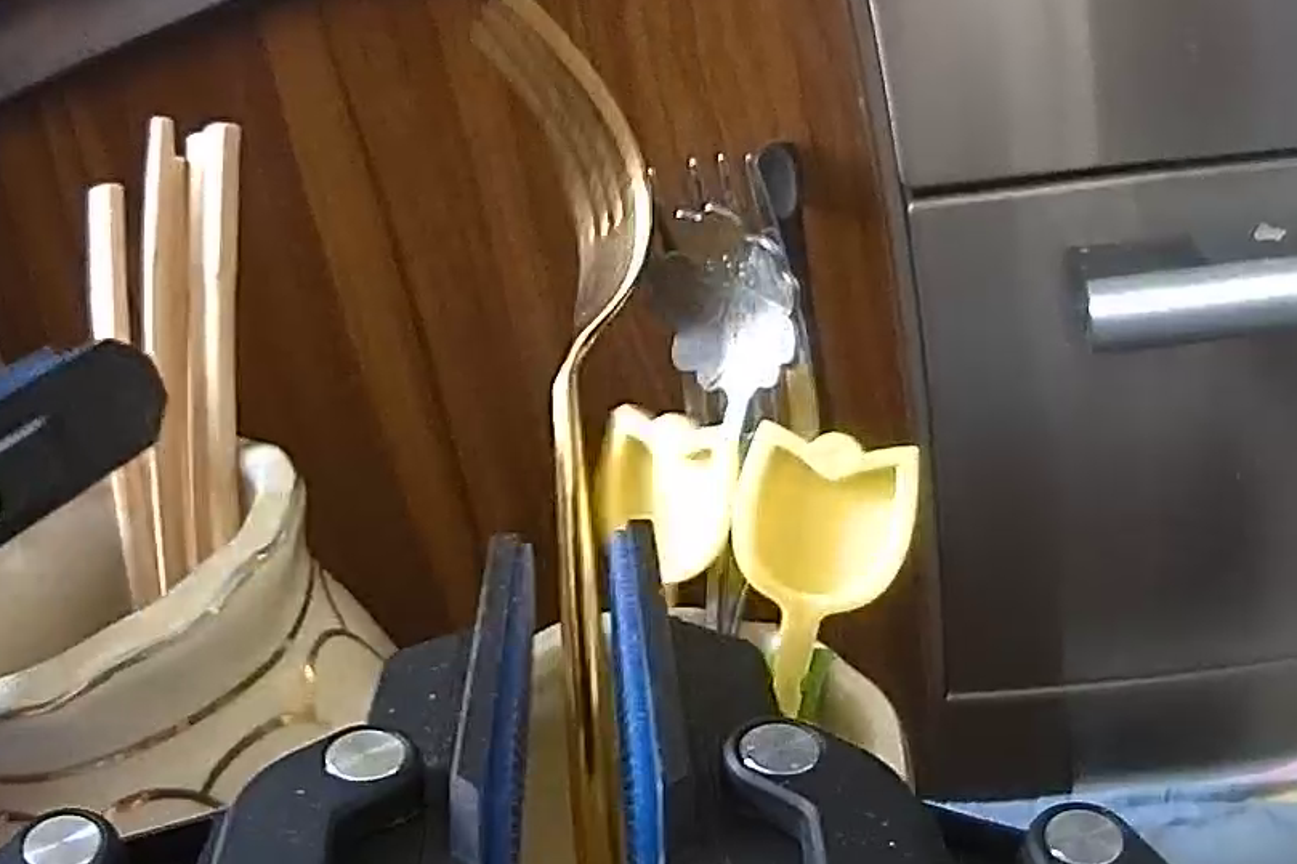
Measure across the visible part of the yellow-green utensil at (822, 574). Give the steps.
Physical size: about 2.1 cm
Edge pixels: (736, 558), (888, 587)
Size in the image = sqrt((888 - 736)^2 + (587 - 558)^2) = 155 px
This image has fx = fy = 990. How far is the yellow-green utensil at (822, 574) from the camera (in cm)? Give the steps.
Distance from the camera = focal length * physical size / size in the image = 990 * 2.1 / 155 = 13.4 cm
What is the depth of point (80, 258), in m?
0.436
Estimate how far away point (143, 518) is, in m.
0.171
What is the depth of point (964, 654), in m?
0.362
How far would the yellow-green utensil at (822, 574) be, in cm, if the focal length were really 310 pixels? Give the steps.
Distance from the camera = focal length * physical size / size in the image = 310 * 2.1 / 155 = 4.2 cm
